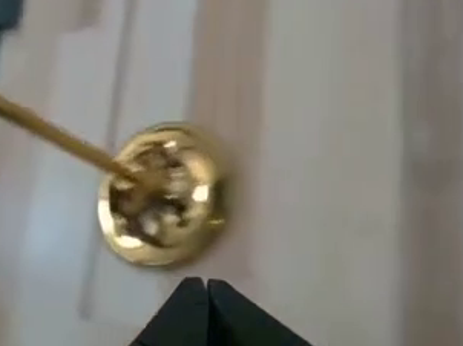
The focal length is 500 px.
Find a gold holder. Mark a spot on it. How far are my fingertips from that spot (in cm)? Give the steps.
Where the fingertips would meet: pixel (207, 298), depth: about 10.9 cm
Gold holder: pixel (160, 235), depth: about 21.6 cm
Ahead = object depth - fingertip depth = 21.6 - 10.9 = 10.7 cm
Right of the fingertips: about -1.0 cm
Down from the fingertips: about -0.9 cm
Distance = sqrt(ahead^2 + right^2 + down^2) = sqrt(10.7^2 + (-1.0)^2 + (-0.9)^2) = 10.8 cm
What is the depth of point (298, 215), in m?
0.192
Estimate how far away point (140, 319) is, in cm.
21.6
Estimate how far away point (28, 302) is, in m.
0.251
